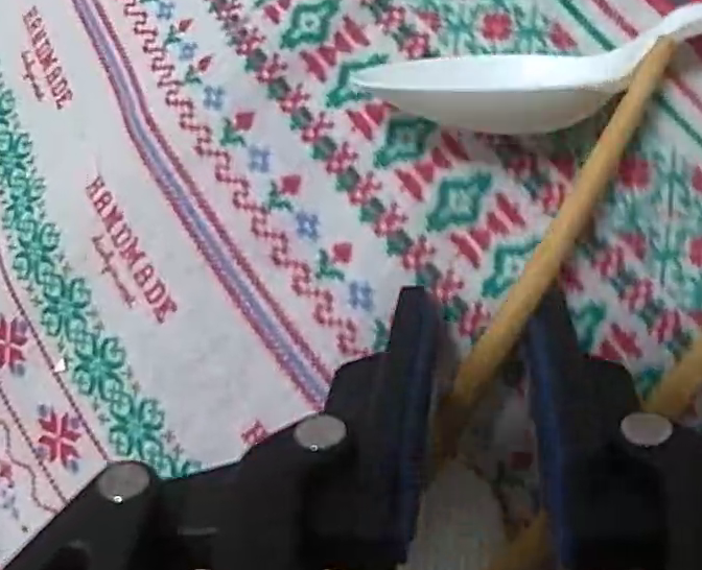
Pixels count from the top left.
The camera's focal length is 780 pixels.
Q: So how far away from us is the patterned tablecloth @ (91, 15) in this picture (metres)? Number only.
A: 0.163
Q: How far does the white plastic spoon @ (509, 93) sit from the patterned tablecloth @ (91, 15) (metres)? Number only.
A: 0.125
Q: Farther one, the spot at pixel (102, 292) or the white cloth @ (467, 537)?
A: spot at pixel (102, 292)
Q: What's the z-distance of the spot at pixel (241, 175) from the camera (metres)? Number only.
A: 0.145
